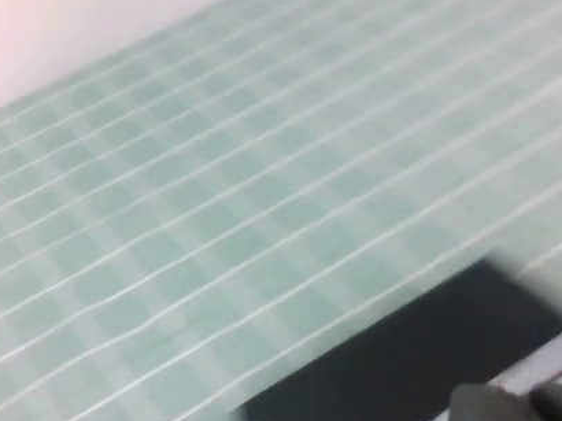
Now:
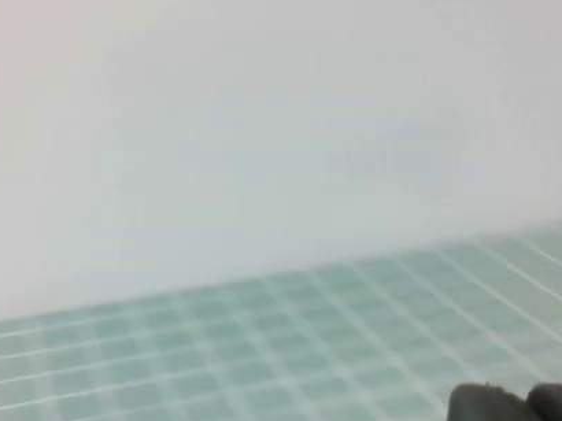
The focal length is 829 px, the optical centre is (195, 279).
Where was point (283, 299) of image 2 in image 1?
[85, 101]
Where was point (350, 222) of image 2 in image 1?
[134, 0]
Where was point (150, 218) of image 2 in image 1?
out of view
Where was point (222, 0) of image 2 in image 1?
out of view
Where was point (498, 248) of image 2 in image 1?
out of view
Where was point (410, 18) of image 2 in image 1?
out of view
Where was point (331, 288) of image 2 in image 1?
[131, 77]
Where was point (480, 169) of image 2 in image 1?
out of view
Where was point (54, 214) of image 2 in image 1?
out of view
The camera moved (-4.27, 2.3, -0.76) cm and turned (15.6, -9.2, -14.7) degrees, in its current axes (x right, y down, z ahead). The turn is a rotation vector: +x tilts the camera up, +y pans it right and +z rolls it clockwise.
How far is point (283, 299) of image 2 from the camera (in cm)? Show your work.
Same point in image 1: (85, 101)
Lens distortion: small
Without the rotation = (85, 101) rotated by (-15.6, 9.2, 14.7) degrees = (238, 323)
Shift in x = 238 - 283 = -45 px
Pixels from centre = 238 - 195 = 43 px
Depth = (focal length * move right - pixels from centre * move ahead) / shift = (829 * (-4.27) - 43 * (-0.76)) / (-45) = (-3539.83 - (-32.68)) / (-45) = -3507.15 / (-45) = 77.9 cm
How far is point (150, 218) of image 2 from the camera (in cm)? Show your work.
Same point in image 1: out of view, so can't triangulate
Depth by eye ~ 77.6 cm
